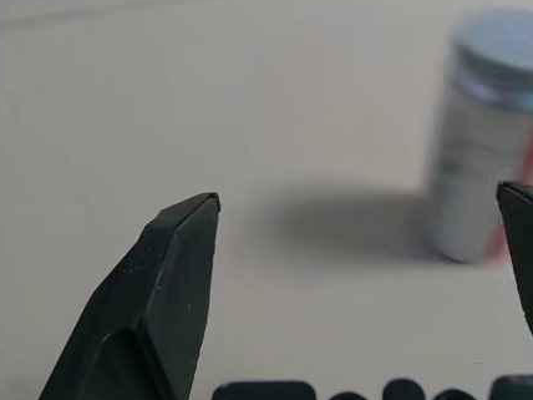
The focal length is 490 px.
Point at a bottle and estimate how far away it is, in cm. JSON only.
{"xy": [504, 136], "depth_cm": 18.6}
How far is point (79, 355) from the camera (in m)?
0.07
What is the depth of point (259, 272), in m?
0.24
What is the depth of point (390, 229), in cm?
25.9
